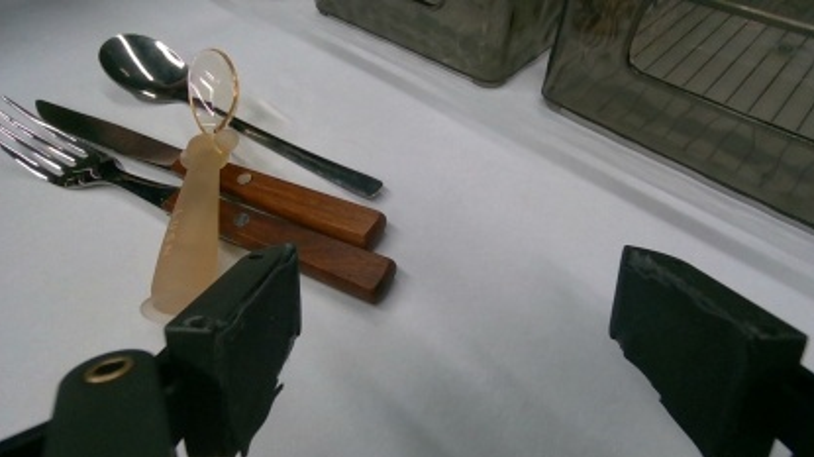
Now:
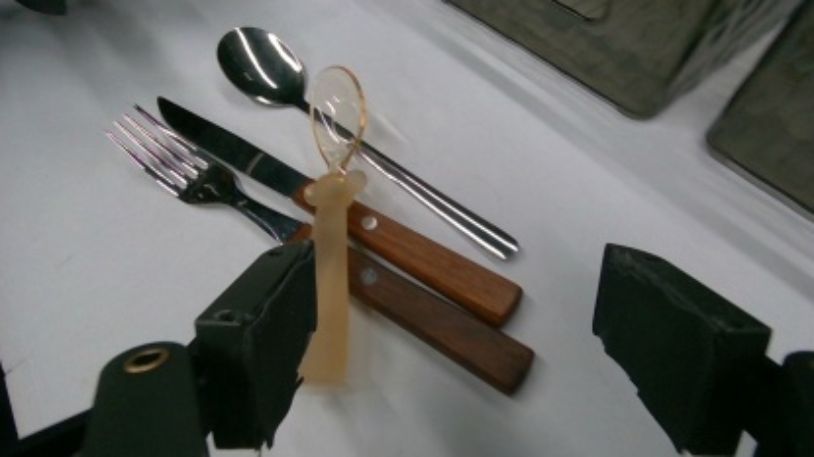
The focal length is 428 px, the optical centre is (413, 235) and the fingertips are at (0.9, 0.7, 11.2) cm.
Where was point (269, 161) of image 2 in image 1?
[151, 143]
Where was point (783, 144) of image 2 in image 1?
[597, 90]
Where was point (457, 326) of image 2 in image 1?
[323, 248]
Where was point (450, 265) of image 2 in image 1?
[317, 203]
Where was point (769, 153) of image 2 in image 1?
[589, 99]
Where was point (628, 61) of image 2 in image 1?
[468, 38]
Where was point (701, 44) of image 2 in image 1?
[521, 18]
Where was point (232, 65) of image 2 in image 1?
[111, 63]
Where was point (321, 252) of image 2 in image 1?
[190, 198]
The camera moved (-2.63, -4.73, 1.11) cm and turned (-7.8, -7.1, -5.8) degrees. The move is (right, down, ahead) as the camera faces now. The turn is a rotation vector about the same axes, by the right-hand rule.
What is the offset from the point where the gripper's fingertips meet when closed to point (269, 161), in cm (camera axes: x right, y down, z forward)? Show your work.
Match in image 1: (151, 143)
Lens distortion: small
Without the rotation = (151, 143) rotated by (7.8, 7.1, 5.8) degrees = (223, 65)
Disparity in y = 65 - 161 = -96 px
Pixels from centre = 65 - 235 = -170 px
Depth = (focal length * move down - pixels from centre * move ahead) / disparity = (428 * (-4.73) - (-170) * 1.11) / (-96) = (-2024.44 - (-188.7)) / (-96) = -1835.74 / (-96) = 19.1 cm
Right of the camera = (x - centre x) * depth / focal length = (269 - 413) * 19.1 / 428 = -6.4 cm
Down from the camera = (y - centre y) * depth / focal length = (161 - 235) * 19.1 / 428 = -3.3 cm
Offset = (right, down, depth) - fingertips = (-6.4, -3.3, 19.1) - (0.9, 0.7, 11.2) = (-7.3, -4.0, 7.9) cm
Between the fingers? no
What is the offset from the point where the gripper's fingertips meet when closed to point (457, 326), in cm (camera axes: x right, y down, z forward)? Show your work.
Match in image 1: (323, 248)
Lens distortion: small
Without the rotation = (323, 248) rotated by (7.8, 7.1, 5.8) degrees = (379, 183)
Disparity in y = 183 - 326 = -143 px
Pixels from centre = 183 - 235 = -52 px
Depth = (focal length * move down - pixels from centre * move ahead) / disparity = (428 * (-4.73) - (-52) * 1.11) / (-143) = (-2024.44 - (-57.72)) / (-143) = -1966.72 / (-143) = 13.8 cm
Right of the camera = (x - centre x) * depth / focal length = (457 - 413) * 13.8 / 428 = 1.4 cm
Down from the camera = (y - centre y) * depth / focal length = (326 - 235) * 13.8 / 428 = 2.9 cm
Offset = (right, down, depth) - fingertips = (1.4, 2.9, 13.8) - (0.9, 0.7, 11.2) = (0.5, 2.2, 2.6) cm
Between the fingers? no
